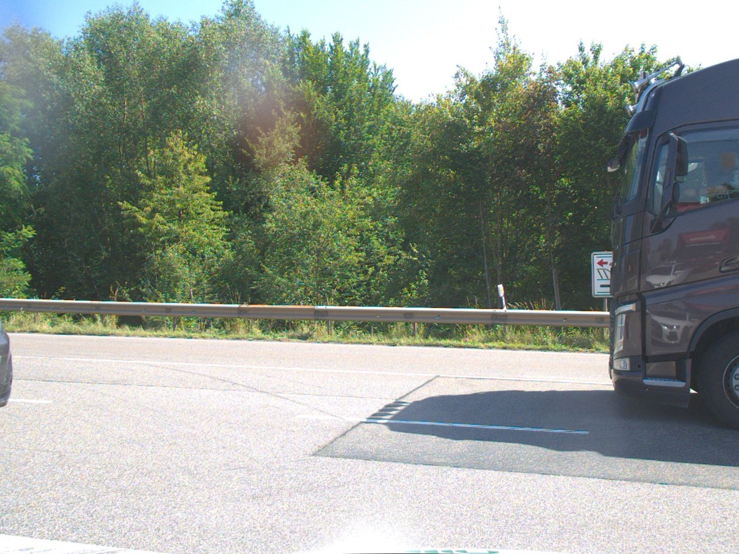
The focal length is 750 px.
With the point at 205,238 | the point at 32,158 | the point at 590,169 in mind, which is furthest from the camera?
the point at 32,158

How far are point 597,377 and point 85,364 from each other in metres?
8.25

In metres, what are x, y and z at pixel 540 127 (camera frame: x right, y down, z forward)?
(4.31, -3.61, 18.66)

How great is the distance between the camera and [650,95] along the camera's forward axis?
803cm

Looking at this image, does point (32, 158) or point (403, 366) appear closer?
point (403, 366)

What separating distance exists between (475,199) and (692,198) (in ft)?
41.3

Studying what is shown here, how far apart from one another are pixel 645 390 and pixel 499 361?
525cm

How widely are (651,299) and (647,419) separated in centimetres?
120

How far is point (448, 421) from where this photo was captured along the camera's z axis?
7.75 m

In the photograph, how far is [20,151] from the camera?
31692 millimetres

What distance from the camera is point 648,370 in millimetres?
7694

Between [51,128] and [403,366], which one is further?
[51,128]

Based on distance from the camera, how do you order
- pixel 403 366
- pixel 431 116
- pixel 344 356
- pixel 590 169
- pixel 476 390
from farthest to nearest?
pixel 431 116
pixel 590 169
pixel 344 356
pixel 403 366
pixel 476 390

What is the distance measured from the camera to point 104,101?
34.4 meters

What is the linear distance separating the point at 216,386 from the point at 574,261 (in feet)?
49.8

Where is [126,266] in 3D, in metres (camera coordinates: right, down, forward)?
(-11.88, -0.48, 37.02)

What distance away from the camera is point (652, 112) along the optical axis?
7.74 metres

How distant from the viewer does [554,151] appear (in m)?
22.0

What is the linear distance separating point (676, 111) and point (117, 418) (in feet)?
21.5

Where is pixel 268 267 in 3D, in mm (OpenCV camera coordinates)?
(-3018, -255, 22395)

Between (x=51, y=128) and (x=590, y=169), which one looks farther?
(x=51, y=128)

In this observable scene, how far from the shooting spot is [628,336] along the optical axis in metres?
7.84

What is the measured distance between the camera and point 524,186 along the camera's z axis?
20.6m
